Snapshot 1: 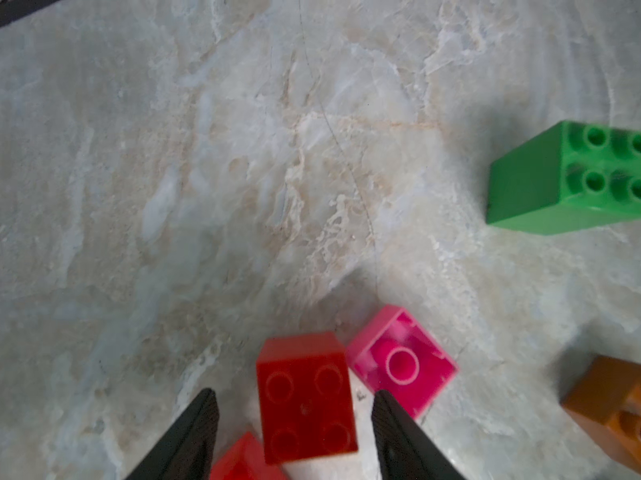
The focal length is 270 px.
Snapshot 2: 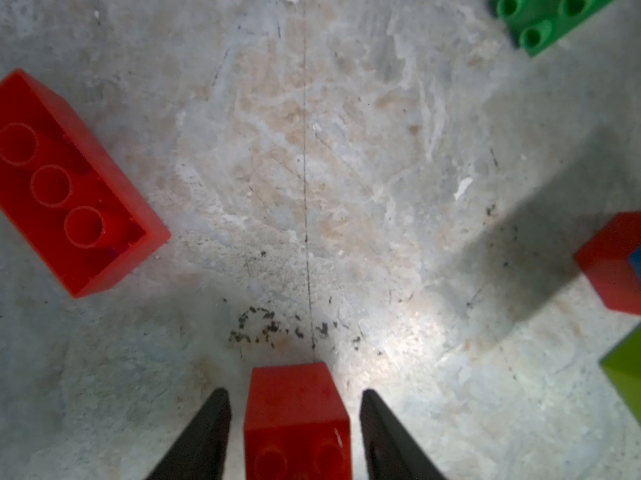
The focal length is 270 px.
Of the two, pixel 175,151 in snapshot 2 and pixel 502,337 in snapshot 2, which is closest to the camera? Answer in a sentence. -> Of pixel 502,337 in snapshot 2 and pixel 175,151 in snapshot 2, the one nearer the lens is pixel 175,151 in snapshot 2.
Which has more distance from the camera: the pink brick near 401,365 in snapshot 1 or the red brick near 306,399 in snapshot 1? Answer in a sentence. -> Measured from the camera, the farther of the red brick near 306,399 in snapshot 1 and the pink brick near 401,365 in snapshot 1 is the pink brick.
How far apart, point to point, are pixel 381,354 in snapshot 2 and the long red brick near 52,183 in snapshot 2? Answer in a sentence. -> distance from pixel 381,354 in snapshot 2 to the long red brick near 52,183 in snapshot 2 is roughly 13.4 centimeters
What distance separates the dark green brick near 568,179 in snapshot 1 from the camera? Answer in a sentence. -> From where the picture was taken, the dark green brick near 568,179 in snapshot 1 is about 11.2 centimeters away.
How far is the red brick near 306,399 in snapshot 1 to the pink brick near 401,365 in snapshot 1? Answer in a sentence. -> distance from the red brick near 306,399 in snapshot 1 to the pink brick near 401,365 in snapshot 1 is roughly 4.3 centimeters
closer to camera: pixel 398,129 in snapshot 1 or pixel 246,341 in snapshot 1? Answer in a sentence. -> Comparing pixel 398,129 in snapshot 1 and pixel 246,341 in snapshot 1, the smaller distance from the camera belongs to pixel 246,341 in snapshot 1.
